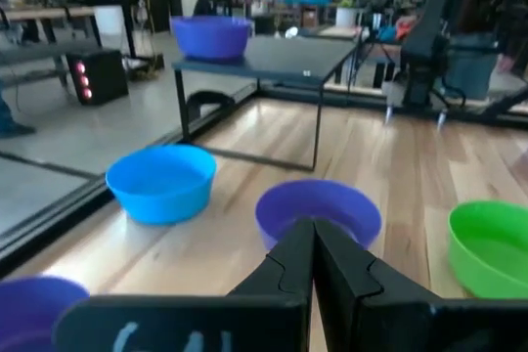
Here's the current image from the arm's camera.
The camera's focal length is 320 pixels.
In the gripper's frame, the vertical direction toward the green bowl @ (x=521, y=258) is down.
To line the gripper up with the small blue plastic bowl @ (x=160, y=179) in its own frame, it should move 0.170 meters to the left and 0.079 meters down.
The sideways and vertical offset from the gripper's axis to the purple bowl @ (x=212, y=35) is 0.111 meters to the left and 0.093 meters up.
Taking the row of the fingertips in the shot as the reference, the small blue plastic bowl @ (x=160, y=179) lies above it.
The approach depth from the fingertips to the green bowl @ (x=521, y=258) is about 0.167 meters.
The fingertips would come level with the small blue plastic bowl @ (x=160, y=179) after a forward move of 0.277 meters.
